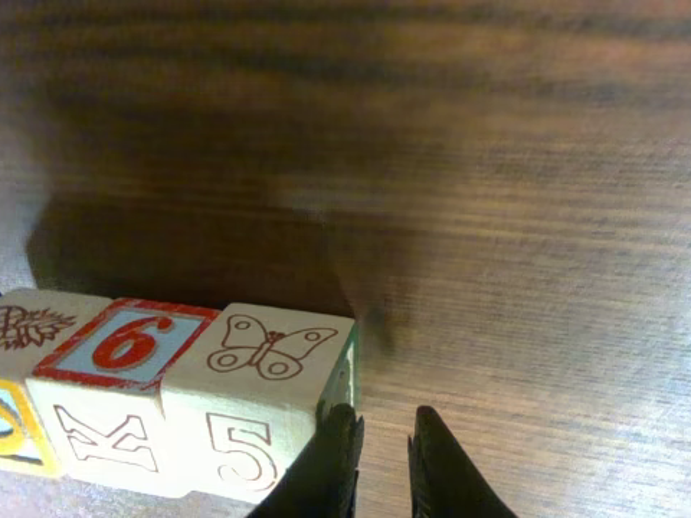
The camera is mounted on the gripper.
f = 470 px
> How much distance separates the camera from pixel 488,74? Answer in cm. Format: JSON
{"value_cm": 7.8}
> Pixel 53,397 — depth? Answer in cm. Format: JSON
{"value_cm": 9.5}
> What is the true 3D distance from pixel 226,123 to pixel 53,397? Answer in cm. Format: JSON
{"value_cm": 6.4}
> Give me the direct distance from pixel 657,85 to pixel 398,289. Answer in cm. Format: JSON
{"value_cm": 6.0}
